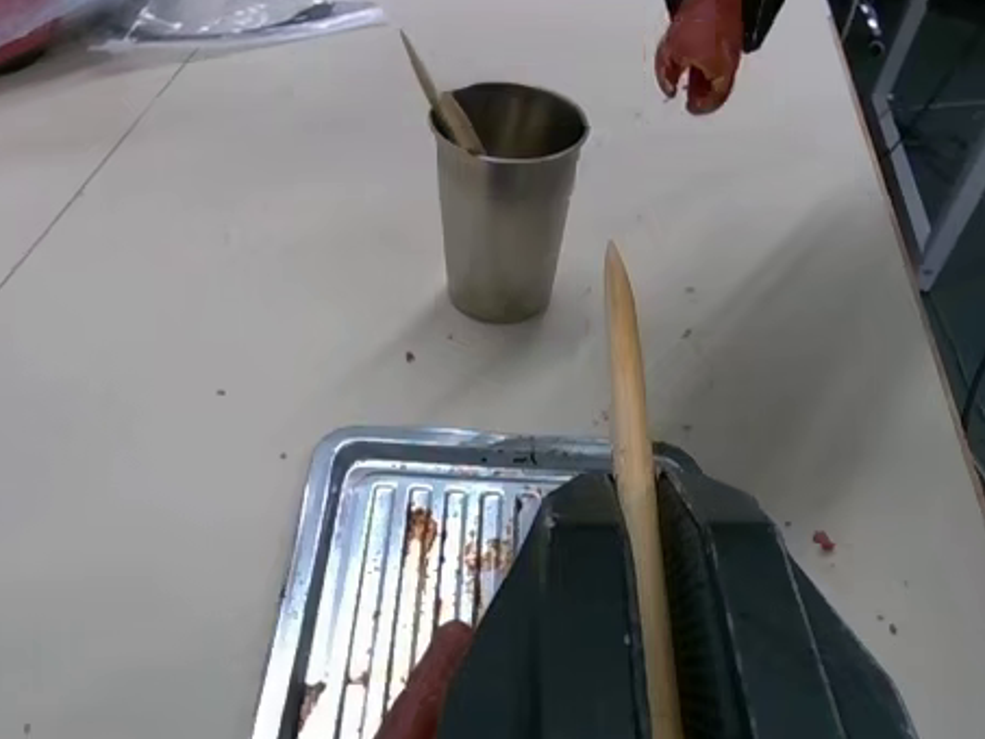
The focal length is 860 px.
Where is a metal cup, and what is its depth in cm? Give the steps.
Position in the image: (509, 203)
Edges: (506, 84), (517, 323)
Apparent size = √((517 - 506)² + (323 - 84)²) = 239 px
Real size ≈ 9.7 cm
Distance = focal length × real size / apparent size = 860 × 9.7 / 239 = 34.9 cm
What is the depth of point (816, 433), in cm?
35.0
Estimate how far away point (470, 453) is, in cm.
30.7
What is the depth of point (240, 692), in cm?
24.2
